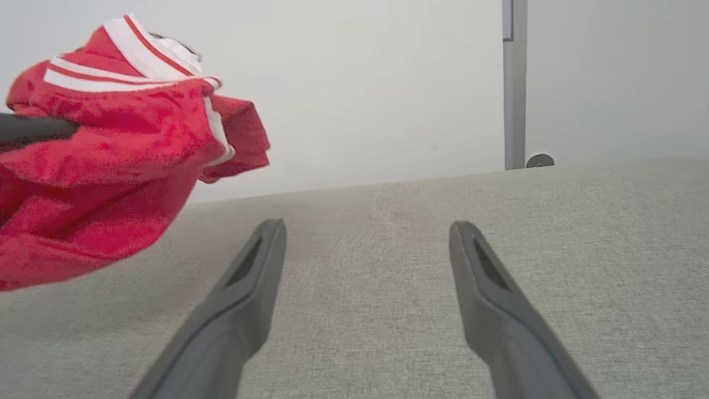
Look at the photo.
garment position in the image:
(68, 195)
